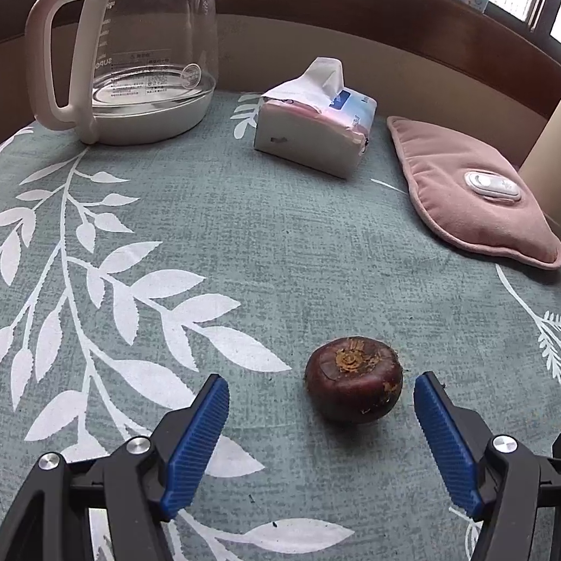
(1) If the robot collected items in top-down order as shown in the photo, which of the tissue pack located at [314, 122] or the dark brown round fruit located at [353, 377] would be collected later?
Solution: The dark brown round fruit.
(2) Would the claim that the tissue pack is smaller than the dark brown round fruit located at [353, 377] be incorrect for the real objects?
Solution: Yes.
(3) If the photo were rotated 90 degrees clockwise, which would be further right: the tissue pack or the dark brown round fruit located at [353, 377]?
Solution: The tissue pack.
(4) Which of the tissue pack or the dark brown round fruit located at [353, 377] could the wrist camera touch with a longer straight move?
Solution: The tissue pack.
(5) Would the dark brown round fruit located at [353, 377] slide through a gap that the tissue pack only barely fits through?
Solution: Yes.
